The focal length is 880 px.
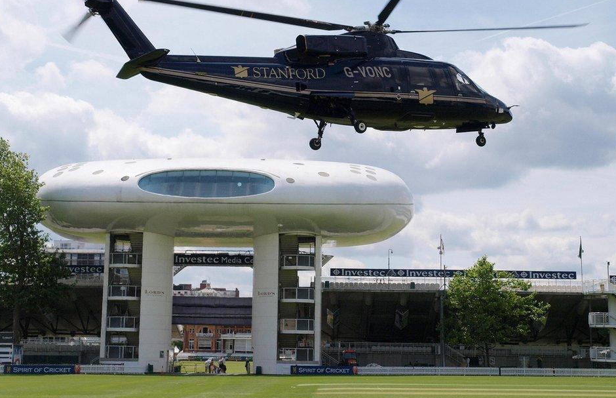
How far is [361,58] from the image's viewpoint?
111ft

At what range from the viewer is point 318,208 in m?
71.5

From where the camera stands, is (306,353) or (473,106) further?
(306,353)

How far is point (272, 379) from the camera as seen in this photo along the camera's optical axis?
5870 cm

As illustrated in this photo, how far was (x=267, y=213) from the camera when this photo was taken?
7124cm

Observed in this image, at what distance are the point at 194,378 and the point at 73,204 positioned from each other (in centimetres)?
1950

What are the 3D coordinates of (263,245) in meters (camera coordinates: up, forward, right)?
(-4.02, 76.04, -3.82)

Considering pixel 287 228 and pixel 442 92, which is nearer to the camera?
pixel 442 92

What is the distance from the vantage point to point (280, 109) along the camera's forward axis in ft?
109

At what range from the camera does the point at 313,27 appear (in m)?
31.8

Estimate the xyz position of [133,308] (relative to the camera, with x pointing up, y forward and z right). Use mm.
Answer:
(-9556, 76871, -15250)

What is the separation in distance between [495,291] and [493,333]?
381cm

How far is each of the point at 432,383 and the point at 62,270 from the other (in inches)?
1549

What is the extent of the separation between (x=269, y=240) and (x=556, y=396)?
38987 millimetres

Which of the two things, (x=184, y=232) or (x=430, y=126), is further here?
(x=184, y=232)

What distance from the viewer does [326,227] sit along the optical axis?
2946 inches

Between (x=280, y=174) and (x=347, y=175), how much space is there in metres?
5.64

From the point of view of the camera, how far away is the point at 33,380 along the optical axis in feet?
170

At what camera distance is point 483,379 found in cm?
5891

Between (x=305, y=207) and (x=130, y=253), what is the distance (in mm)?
16481

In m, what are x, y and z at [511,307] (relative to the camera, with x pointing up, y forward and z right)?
(-9.84, 79.75, 18.40)
